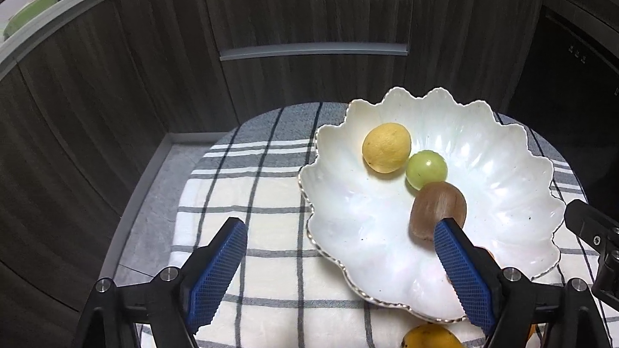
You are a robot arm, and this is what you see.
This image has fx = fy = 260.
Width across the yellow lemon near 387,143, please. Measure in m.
0.058
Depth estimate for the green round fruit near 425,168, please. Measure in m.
0.275
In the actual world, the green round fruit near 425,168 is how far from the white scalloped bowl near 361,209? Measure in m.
0.083
